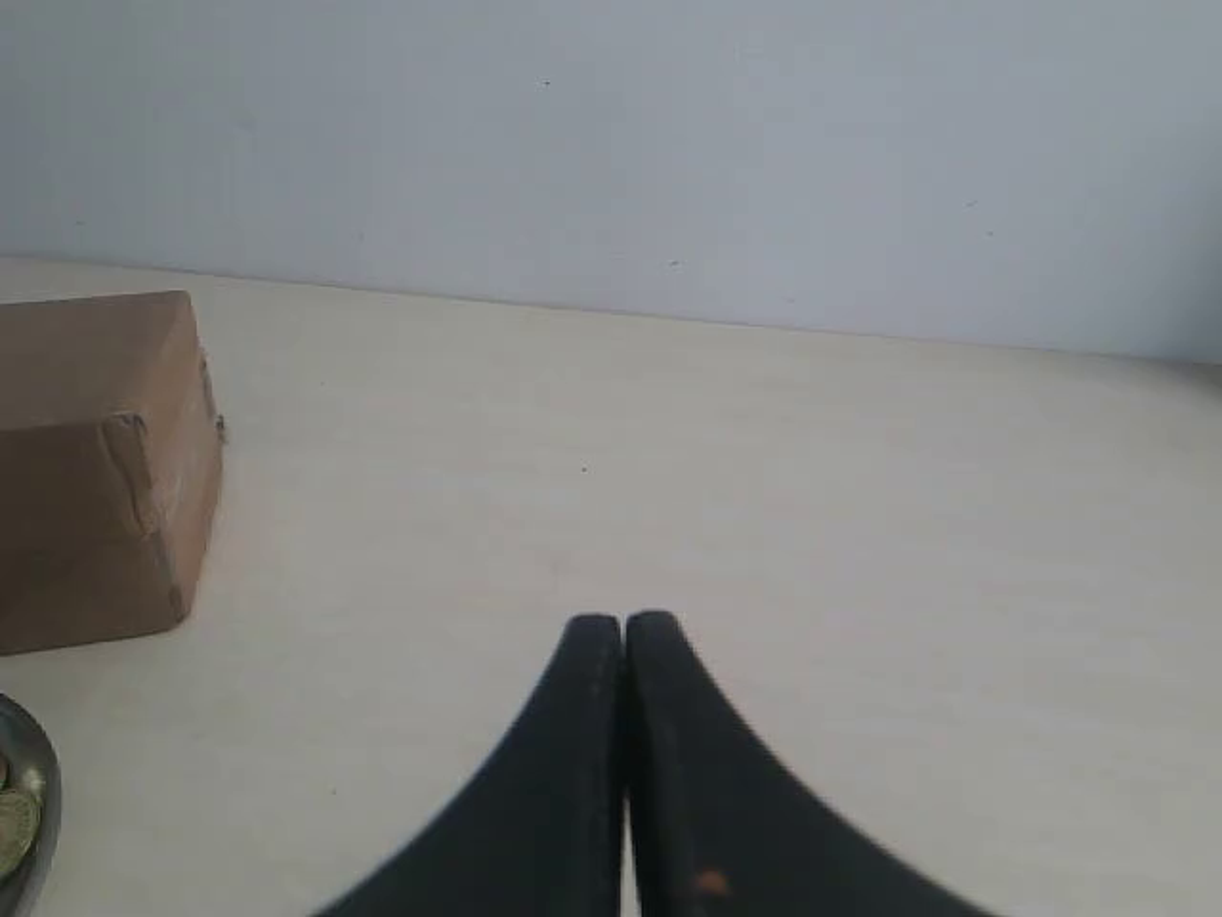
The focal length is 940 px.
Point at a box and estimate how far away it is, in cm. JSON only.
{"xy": [96, 469], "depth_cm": 36.0}
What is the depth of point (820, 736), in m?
0.358
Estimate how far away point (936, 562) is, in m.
0.449
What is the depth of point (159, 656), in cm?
39.1
